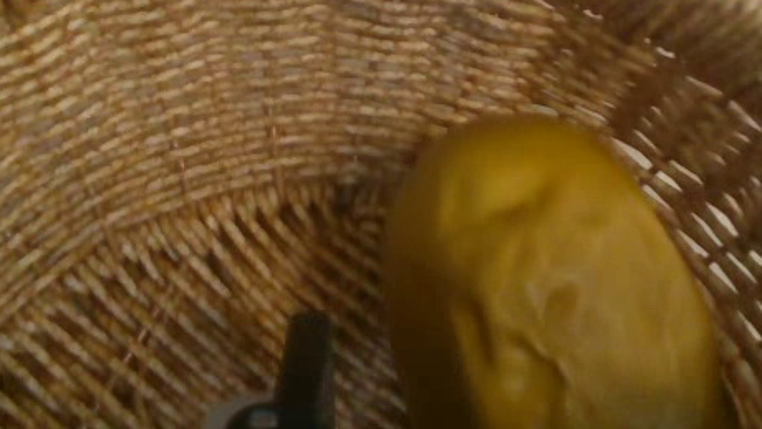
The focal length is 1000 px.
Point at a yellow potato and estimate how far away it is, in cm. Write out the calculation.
Location: (554, 337)
Endpoints: (394, 357), (692, 278)
Apparent size = √((692 - 394)² + (357 - 278)²) = 308 px
Real size ≈ 5.8 cm
Depth = focal length · real size / apparent size = 1000 · 5.8 / 308 = 18.8 cm
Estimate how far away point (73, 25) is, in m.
0.20
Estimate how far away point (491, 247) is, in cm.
17.9
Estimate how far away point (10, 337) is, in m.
0.21
